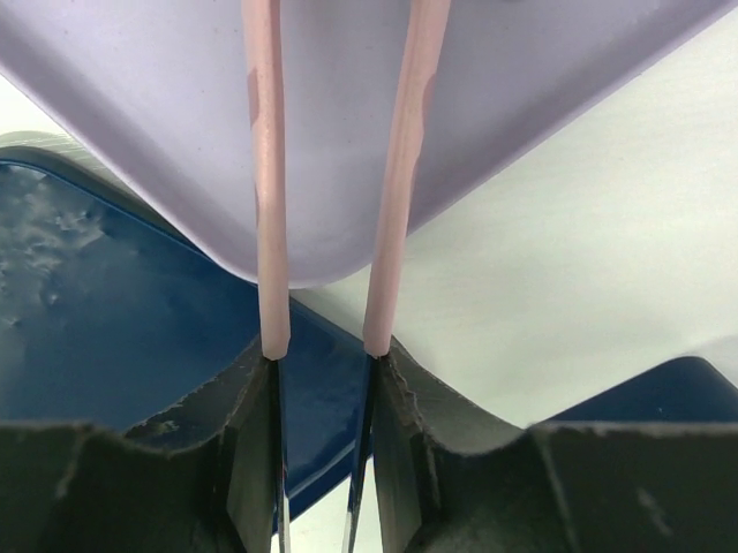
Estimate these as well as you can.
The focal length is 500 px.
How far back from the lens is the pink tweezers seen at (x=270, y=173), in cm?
approx. 10 centimetres
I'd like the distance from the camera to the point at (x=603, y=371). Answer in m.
approx. 0.24 metres
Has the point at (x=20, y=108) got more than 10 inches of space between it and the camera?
no
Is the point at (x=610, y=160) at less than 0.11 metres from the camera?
no
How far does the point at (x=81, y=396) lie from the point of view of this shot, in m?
approx. 0.18 metres
